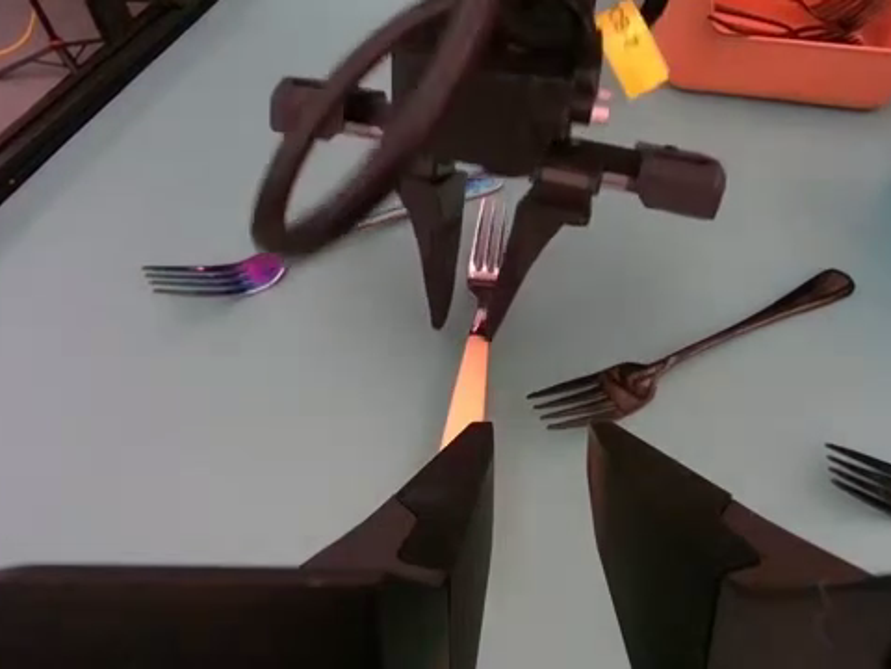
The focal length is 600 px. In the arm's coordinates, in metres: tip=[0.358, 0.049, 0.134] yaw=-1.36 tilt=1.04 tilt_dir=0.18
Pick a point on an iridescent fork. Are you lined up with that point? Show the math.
Iridescent fork: at (218, 275)
Going straight down, the gripper lands at: (491, 638)
Gap right in the image ≈ -0.140 m
Gap up in the image ≈ 0.166 m
Image right, in the arm's axes = (cos(yaw), sin(yaw)) = (cos(-1.36), sin(-1.36)) = (0.209, -0.978)
Image up, in the arm's axes = (-sin(yaw), cos(yaw)) = (0.978, 0.209)
Move = gap right × image right + gap up × image up = -0.140 × (0.209, -0.978) + 0.166 × (0.978, 0.209) = (0.133, 0.172) m
New position = tip + move = (0.358, 0.049) + (0.133, 0.172) = (0.491, 0.221) m
Distance to move = √(0.133² + 0.172²) = 0.217 m
Lined up (within 0.02 m)? 0.217 ≥ 0.02, so no
